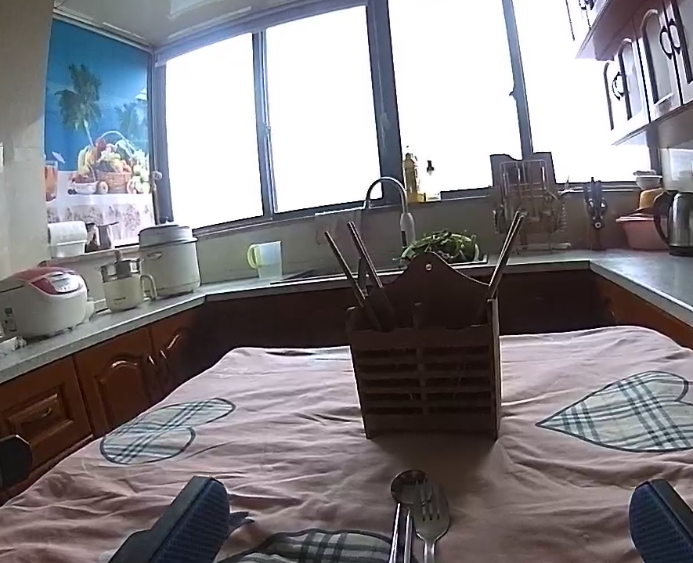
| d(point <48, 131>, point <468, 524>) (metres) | 2.32 |
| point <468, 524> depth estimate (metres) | 0.31 |
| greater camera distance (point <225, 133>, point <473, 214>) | point <225, 133> |
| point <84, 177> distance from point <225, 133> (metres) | 0.84 |
